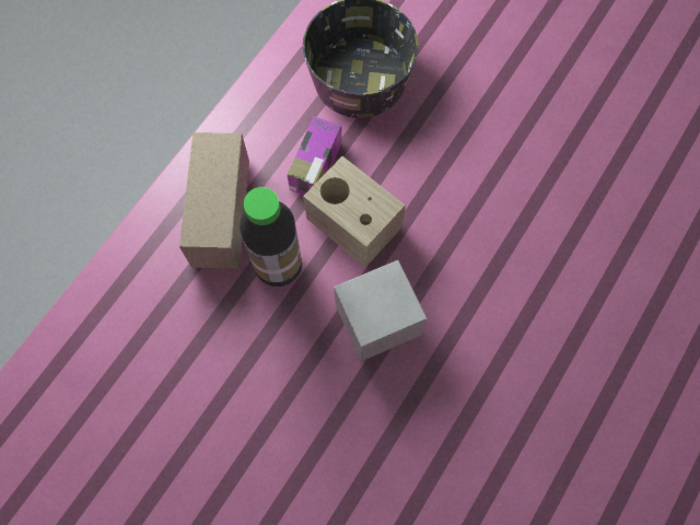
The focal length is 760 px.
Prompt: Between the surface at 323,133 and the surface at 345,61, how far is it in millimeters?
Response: 121 mm

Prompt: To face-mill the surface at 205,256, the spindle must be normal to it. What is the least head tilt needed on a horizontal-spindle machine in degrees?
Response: 0 degrees

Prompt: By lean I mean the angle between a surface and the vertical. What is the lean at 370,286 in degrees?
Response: 90 degrees

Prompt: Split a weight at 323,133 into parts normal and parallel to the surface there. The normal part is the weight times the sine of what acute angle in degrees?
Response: 90 degrees

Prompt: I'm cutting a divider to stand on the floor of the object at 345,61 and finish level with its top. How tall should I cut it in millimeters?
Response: 59 mm

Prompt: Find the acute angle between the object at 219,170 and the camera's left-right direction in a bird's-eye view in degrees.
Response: 88 degrees

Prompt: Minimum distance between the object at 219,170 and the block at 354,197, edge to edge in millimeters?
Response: 66 mm

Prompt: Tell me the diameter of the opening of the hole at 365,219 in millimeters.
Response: 12 mm

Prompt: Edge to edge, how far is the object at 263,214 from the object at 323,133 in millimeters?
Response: 57 mm

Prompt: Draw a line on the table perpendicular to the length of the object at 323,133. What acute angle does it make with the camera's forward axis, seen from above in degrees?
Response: 69 degrees

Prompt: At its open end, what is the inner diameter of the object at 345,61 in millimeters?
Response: 119 mm

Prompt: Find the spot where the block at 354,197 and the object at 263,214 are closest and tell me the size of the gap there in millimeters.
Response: 32 mm

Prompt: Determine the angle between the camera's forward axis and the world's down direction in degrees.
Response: 20 degrees

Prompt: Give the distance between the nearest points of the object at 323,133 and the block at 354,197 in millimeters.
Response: 6 mm

